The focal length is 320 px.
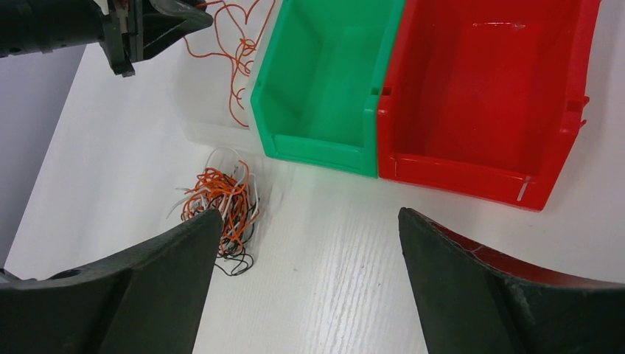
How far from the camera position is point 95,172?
505 millimetres

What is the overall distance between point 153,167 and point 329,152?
0.286 m

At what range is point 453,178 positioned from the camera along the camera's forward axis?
239mm

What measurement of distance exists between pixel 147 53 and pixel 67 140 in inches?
15.98

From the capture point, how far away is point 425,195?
282mm

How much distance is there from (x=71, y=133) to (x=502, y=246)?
0.669 metres

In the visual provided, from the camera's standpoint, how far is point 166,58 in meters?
0.496

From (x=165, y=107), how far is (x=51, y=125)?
335mm

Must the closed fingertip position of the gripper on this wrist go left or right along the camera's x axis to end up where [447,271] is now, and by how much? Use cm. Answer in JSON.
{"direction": "right", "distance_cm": 4.3}

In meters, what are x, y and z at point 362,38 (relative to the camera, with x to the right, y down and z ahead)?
(0.056, -0.152, 0.347)

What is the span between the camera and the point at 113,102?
52.8 centimetres

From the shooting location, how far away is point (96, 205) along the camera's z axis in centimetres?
48.3

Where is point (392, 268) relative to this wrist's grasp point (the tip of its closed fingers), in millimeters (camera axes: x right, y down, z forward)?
(73, 63, 129)

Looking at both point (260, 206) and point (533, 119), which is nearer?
point (533, 119)

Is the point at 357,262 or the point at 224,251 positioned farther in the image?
the point at 224,251

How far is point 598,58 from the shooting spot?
25.1 centimetres

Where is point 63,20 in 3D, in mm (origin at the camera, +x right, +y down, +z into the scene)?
(-163, -104, 207)

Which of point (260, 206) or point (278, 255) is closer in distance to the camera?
point (278, 255)

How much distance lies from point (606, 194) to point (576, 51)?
108 millimetres

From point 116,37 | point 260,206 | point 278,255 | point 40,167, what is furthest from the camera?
point 40,167

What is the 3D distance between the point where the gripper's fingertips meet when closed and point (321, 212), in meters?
0.173

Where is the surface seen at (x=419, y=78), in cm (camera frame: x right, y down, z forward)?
(9.8, -9.0, 28.7)

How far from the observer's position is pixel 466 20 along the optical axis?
29.1 cm

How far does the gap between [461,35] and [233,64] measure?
275 millimetres

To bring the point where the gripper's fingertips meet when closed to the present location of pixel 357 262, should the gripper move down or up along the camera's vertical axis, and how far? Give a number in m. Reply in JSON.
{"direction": "down", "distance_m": 0.061}

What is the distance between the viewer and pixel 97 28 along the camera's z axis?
0.723 feet

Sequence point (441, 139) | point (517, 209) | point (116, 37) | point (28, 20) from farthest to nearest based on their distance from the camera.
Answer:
point (441, 139)
point (517, 209)
point (116, 37)
point (28, 20)
